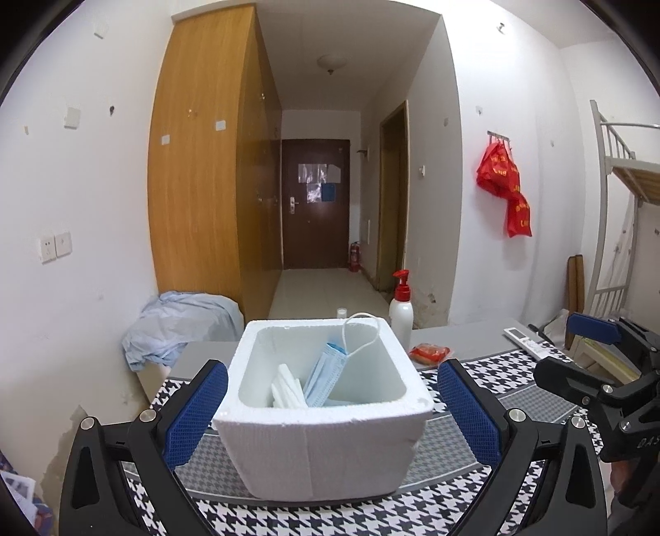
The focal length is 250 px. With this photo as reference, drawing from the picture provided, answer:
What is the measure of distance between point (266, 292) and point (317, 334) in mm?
2123

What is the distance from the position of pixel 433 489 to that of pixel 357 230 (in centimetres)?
388.9

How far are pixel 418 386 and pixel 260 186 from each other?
213.6 cm

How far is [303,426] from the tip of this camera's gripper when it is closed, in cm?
7.8

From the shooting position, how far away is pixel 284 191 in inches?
142.25

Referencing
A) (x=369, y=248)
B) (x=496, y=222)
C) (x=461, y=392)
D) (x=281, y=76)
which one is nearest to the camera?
(x=461, y=392)

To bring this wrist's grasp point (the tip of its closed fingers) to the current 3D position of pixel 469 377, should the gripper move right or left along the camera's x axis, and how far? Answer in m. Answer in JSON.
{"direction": "right", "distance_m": 0.057}

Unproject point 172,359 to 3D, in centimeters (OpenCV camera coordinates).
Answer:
(-71.8, 32.8, 94.7)

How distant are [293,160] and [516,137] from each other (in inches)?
121.55

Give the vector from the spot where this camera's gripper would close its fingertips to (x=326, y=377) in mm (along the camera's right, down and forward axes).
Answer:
(-6, 76, 166)

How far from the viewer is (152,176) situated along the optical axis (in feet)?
3.689

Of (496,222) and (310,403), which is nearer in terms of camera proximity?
(310,403)

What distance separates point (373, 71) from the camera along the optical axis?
6.398 ft

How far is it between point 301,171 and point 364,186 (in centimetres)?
97.6

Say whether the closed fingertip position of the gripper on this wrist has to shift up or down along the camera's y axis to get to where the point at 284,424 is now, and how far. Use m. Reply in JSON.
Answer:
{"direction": "down", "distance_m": 0.065}

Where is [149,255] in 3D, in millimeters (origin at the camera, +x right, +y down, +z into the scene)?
(-1106, -193, 1241)

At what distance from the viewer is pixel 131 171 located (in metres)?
0.947

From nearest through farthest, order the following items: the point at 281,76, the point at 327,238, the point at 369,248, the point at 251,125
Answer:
the point at 251,125
the point at 281,76
the point at 369,248
the point at 327,238

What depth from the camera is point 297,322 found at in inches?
12.68

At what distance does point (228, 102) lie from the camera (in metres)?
1.052

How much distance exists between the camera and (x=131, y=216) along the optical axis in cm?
102.4

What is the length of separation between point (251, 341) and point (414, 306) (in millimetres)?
1930

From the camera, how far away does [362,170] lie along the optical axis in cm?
350.5

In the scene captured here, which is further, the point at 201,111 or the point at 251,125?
the point at 251,125

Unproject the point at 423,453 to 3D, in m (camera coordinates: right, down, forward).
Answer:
(0.126, 0.231, 0.281)

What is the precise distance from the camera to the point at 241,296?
1.440m

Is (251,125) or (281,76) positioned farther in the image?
(281,76)
